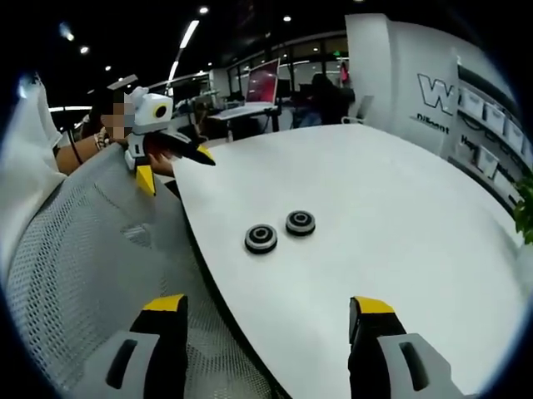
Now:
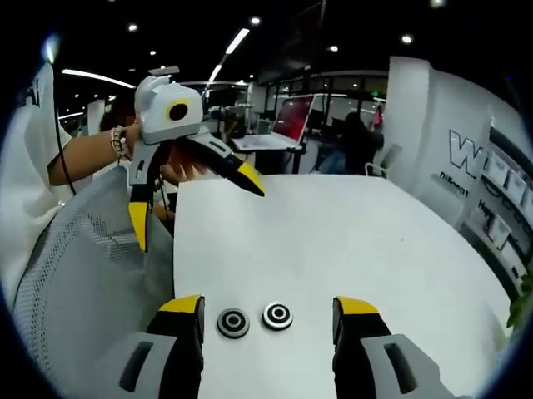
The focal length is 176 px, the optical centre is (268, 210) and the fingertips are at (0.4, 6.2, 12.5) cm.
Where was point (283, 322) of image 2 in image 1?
[307, 226]
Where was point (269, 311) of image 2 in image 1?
[291, 217]
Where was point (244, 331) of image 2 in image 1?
[272, 242]
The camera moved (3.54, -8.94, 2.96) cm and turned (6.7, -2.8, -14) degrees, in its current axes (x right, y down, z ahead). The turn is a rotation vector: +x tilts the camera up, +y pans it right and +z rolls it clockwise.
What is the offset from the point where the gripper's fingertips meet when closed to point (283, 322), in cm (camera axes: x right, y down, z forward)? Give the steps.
Match in image 1: (307, 226)
Lens distortion: too large to triangulate
Depth by eye ≈ 20.2 cm
Right of the camera ≈ 2.0 cm
Down from the camera ≈ 15.1 cm
Offset = (right, down, depth) - fingertips = (2.0, 15.1, 20.2) - (0.4, 6.2, 12.5) = (1.6, 8.9, 7.7) cm
Would closing now pinch that exact spot? no
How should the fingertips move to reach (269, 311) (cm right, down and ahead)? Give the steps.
Match in image 1: (291, 217)
Lens distortion: too large to triangulate
Depth by eye ≈ 21.6 cm
Right of the camera ≈ 0.1 cm
Down from the camera ≈ 13.9 cm
Offset = (right, down, depth) - fingertips = (0.1, 13.9, 21.6) - (0.4, 6.2, 12.5) = (-0.3, 7.7, 9.1) cm
Would closing now pinch that exact spot? no
